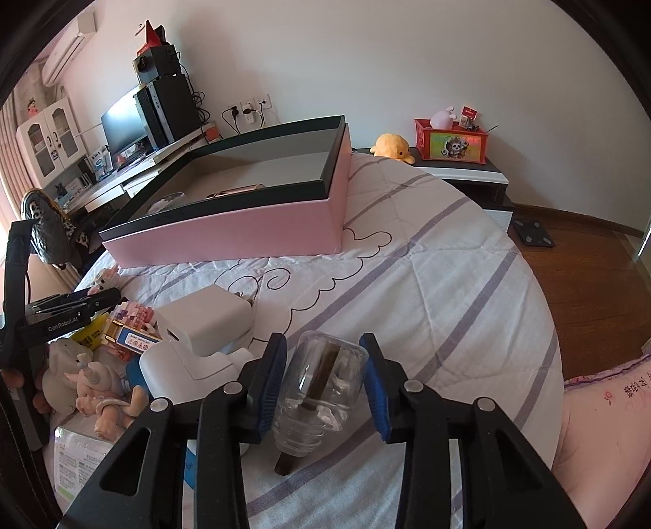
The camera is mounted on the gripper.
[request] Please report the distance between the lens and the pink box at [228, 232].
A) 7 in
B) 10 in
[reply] A) 7 in
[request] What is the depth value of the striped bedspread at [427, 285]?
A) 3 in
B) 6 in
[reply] B) 6 in
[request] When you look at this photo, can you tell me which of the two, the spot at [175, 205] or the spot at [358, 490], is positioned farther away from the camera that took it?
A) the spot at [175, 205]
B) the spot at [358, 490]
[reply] A) the spot at [175, 205]
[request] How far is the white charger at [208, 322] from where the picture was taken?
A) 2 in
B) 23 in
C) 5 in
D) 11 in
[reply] C) 5 in
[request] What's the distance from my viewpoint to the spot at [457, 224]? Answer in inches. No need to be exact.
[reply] 7 in.
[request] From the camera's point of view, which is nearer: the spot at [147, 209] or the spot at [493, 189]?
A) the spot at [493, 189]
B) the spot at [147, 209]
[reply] B) the spot at [147, 209]
